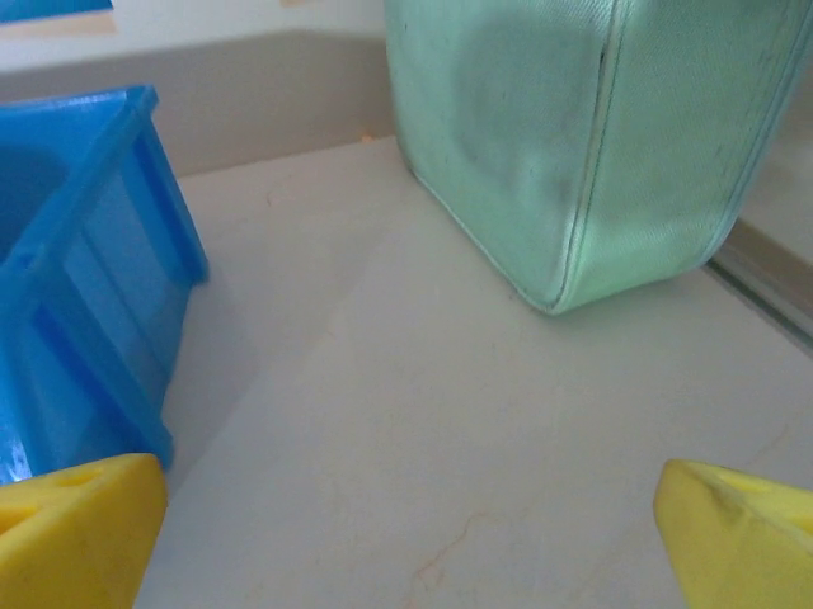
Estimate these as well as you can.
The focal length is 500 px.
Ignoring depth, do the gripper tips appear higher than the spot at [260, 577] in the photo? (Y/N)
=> Y
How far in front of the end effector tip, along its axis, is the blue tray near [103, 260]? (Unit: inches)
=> Approximately 4.7 in
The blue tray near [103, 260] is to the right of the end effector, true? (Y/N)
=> N
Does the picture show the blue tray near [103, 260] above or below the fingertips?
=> Above
